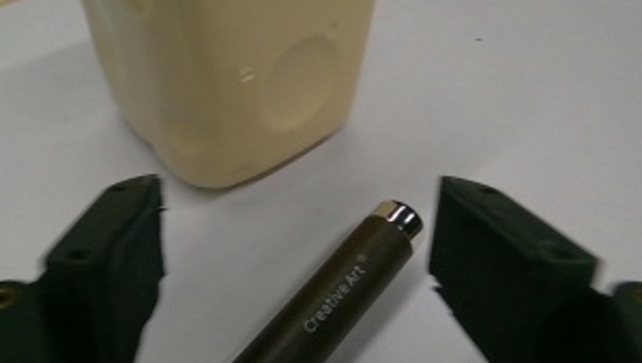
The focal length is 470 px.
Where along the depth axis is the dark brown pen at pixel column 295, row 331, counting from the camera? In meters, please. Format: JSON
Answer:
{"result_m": 0.122}
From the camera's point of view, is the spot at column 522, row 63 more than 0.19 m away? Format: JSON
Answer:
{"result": true}
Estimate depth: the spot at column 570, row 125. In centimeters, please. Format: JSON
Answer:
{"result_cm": 21.6}
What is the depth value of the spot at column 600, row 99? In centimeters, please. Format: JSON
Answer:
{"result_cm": 23.0}
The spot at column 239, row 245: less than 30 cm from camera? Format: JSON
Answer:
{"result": true}
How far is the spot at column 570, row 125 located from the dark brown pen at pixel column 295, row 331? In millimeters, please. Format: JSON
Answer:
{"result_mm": 161}
